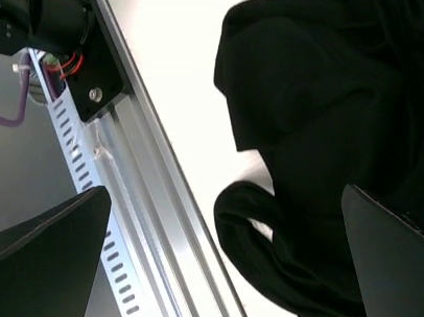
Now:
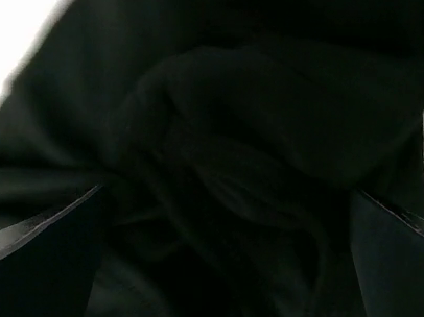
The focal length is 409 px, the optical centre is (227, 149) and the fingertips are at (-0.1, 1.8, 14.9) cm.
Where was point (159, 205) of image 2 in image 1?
[375, 16]
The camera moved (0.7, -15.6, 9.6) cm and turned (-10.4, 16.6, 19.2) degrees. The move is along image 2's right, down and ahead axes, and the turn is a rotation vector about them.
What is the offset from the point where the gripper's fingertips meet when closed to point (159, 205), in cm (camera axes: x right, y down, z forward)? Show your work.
Same point in image 1: (375, 16)
Lens distortion: small
With the camera's turn undone = (375, 16) rotated by (10.4, -16.6, -19.2) degrees = (194, -87)
Disparity in y = -87 - 205 = -292 px
Pixels from centre = -87 - 149 = -236 px
Depth = (focal length * move down - pixels from centre * move ahead) / disparity = (409 * (-15.6) - (-236) * 9.6) / (-292) = (-6380.4 - (-2265.6)) / (-292) = -4114.8 / (-292) = 14.1 cm
Right of the camera = (x - centre x) * depth / focal length = (159 - 227) * 14.1 / 409 = -2.3 cm
Down from the camera = (y - centre y) * depth / focal length = (205 - 149) * 14.1 / 409 = 1.9 cm
Offset = (right, down, depth) - fingertips = (-2.3, 1.9, 14.1) - (-0.1, 1.8, 14.9) = (-2.2, 0.1, -0.8) cm
Between the fingers? maybe
